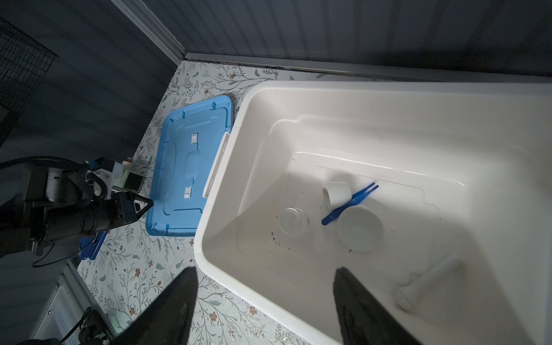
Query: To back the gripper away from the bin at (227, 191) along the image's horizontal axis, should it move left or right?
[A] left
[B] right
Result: B
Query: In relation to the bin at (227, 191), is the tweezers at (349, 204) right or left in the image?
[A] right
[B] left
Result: A
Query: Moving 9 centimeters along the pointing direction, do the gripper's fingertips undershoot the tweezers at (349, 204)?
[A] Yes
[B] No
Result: A
